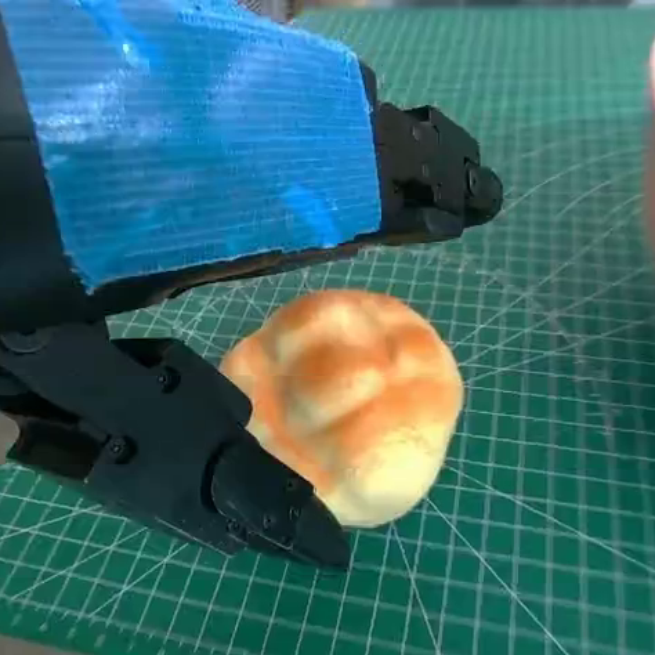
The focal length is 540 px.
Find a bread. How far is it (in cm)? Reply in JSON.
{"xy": [351, 383], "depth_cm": 13.6}
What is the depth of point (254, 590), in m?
0.158
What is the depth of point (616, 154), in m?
0.268
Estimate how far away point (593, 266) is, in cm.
22.5
